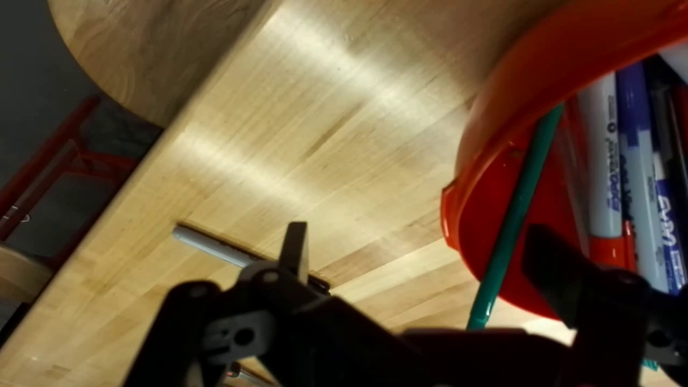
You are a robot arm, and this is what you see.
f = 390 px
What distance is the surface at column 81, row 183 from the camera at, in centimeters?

Its depth is about 176.6 cm.

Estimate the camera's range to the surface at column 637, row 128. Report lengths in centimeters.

Roughly 15.0 cm.

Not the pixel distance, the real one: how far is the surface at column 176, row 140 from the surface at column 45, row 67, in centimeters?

Around 146.2 cm.

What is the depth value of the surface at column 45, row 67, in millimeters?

1324 mm, roughly.

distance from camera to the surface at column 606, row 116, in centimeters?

Looks like 14.9 cm.

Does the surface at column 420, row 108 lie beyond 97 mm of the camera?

yes

